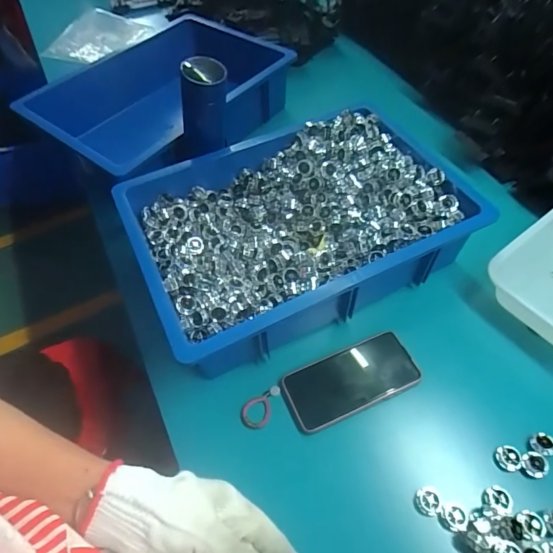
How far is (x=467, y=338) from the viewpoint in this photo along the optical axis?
61.2 cm

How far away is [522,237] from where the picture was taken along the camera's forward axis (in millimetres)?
611

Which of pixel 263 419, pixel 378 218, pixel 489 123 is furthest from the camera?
pixel 489 123

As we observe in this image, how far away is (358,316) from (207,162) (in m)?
0.34

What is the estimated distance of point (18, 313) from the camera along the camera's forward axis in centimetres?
196.0

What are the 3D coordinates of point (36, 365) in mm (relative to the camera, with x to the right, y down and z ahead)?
(-491, 182, 831)

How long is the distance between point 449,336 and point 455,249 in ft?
0.47

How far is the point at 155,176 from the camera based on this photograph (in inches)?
24.90

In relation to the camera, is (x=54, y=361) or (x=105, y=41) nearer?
(x=54, y=361)

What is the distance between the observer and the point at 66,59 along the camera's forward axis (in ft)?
3.82

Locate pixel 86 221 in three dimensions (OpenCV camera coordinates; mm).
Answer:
(-794, -230, 1696)

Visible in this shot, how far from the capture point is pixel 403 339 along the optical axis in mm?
604

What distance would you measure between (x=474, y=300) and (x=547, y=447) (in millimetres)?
229

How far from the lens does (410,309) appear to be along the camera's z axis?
0.62m

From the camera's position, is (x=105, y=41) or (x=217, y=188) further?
(x=105, y=41)

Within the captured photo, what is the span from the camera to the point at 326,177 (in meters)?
0.64

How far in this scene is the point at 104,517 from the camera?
0.29m

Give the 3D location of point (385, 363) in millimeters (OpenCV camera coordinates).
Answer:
(145, 116, 542)

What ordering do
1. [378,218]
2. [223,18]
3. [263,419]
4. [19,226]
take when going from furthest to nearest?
[19,226]
[223,18]
[378,218]
[263,419]

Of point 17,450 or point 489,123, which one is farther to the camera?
point 489,123

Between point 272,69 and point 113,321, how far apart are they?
932 millimetres

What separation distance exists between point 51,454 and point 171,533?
112mm

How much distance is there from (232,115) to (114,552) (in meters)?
0.78
